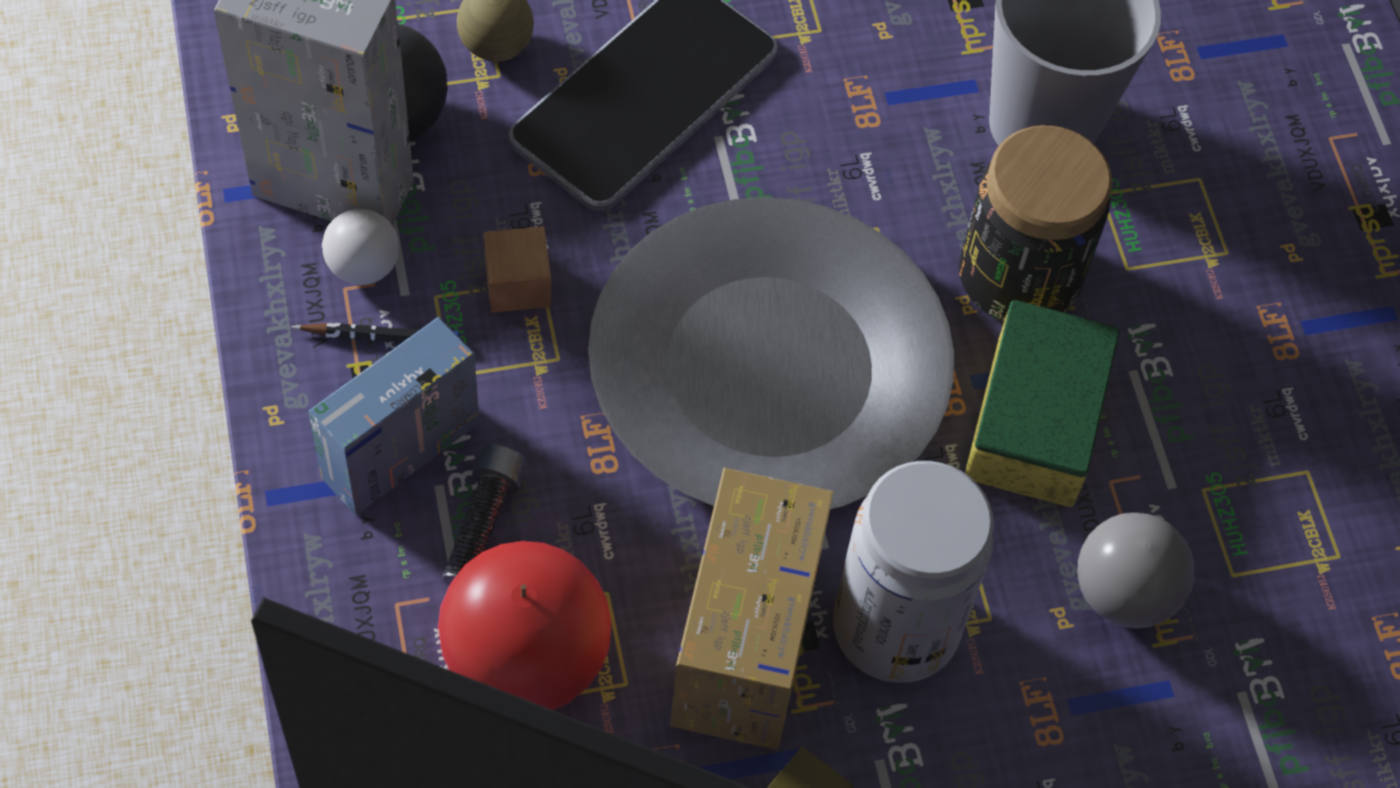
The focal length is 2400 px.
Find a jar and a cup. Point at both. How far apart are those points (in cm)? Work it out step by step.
Jar: at (1036, 221), depth ~ 119.4 cm
Cup: at (1069, 46), depth ~ 132.9 cm
Difference across the image ~ 11.3 cm
Depth difference = 132.9 - 119.4 = 13.5 cm
Total distance = sqrt(difference across the image**2 + depth difference**2) = sqrt(11.3**2 + 13.5**2) = 17.6 cm
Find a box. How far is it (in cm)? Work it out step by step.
Location: (319, 102)
Opposite edges: (237, 119), (405, 102)
Apparent size = sqrt((405 - 237)**2 + (119 - 102)**2) = 169 px
Real size ~ 8.7 cm
Depth = focal length * real size / apparent size = 2400 * 8.7 / 169 = 123.6 cm
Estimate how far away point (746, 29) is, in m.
1.36
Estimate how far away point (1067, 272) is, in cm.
123.2
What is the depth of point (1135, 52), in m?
1.28
